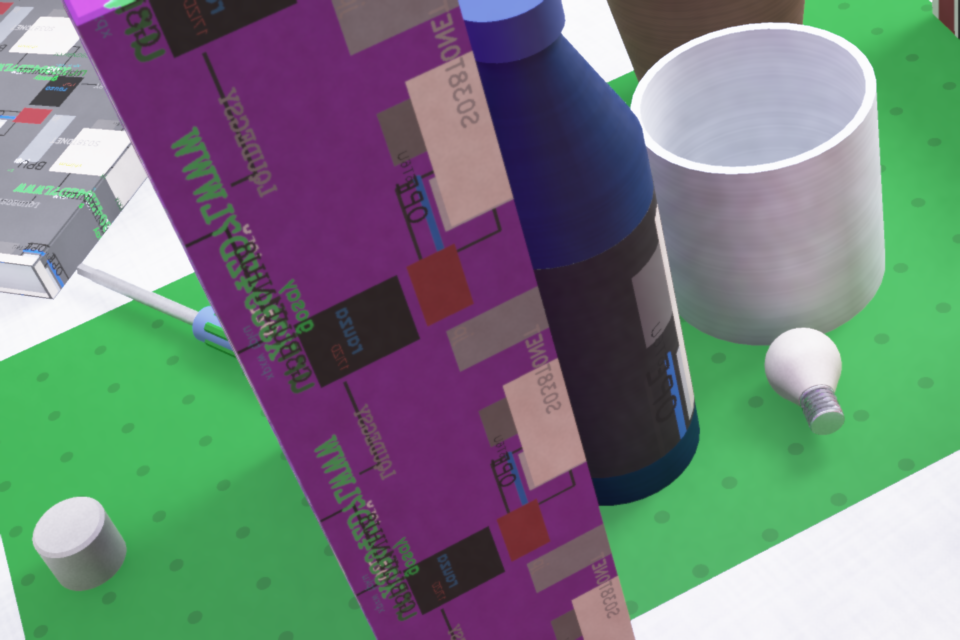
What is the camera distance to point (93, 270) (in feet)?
2.07

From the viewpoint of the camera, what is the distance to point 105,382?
596 mm

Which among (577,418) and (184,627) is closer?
(577,418)

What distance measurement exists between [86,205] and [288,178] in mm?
419

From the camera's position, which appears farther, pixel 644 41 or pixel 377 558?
pixel 644 41

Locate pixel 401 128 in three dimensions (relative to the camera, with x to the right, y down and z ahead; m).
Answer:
(-0.014, -0.034, 0.263)

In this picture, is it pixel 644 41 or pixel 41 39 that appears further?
pixel 41 39

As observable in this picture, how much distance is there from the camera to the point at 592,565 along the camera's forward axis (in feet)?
1.18

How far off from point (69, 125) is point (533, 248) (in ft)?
1.17

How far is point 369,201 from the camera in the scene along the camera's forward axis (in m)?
0.27

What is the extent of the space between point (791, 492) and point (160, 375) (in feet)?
0.83

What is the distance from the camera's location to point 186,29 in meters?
0.23

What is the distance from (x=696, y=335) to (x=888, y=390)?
72 mm

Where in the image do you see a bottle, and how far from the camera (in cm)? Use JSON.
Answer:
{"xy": [590, 245], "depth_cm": 41.8}

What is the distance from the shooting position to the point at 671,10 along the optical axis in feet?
1.83

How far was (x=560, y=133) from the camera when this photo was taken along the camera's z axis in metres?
0.40

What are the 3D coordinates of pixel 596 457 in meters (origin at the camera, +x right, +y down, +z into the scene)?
(0.037, 0.044, 0.479)

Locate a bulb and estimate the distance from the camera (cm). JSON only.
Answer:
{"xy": [807, 376], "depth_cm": 48.9}

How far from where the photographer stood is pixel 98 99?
70.9 centimetres
